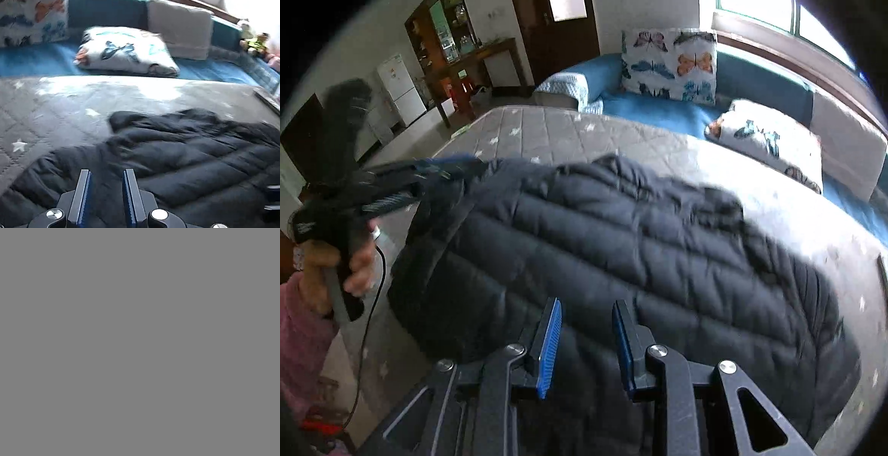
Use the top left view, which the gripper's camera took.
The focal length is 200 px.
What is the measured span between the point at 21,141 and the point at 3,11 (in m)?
1.420

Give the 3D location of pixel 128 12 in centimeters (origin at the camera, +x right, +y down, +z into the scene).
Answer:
(-7.0, -86.9, 158.6)

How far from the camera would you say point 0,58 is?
1075 millimetres

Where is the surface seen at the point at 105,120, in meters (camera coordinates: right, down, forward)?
(-0.066, 0.013, 0.383)

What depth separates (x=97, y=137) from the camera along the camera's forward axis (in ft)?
1.134

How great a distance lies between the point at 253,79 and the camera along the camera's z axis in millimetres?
1904

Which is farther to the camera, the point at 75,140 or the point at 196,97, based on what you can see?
the point at 196,97

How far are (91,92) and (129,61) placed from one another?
817 millimetres

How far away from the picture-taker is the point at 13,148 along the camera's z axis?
0.896 ft

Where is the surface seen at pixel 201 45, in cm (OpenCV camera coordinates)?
(59.8, -63.4, 178.2)

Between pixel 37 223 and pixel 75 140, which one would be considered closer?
pixel 37 223

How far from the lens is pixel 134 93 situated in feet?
1.570

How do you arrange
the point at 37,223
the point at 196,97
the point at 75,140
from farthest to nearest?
the point at 196,97 > the point at 75,140 > the point at 37,223

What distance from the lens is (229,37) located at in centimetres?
197.2

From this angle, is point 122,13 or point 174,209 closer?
point 174,209

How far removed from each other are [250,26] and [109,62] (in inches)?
77.97

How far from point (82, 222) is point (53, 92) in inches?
15.13

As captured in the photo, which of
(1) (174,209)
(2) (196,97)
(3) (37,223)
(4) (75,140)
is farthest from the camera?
(2) (196,97)

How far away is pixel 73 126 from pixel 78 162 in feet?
0.498

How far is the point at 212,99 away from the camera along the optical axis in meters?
0.564

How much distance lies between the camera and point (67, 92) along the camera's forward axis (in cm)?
42.1

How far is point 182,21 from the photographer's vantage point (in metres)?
1.649

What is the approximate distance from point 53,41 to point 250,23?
230.7cm
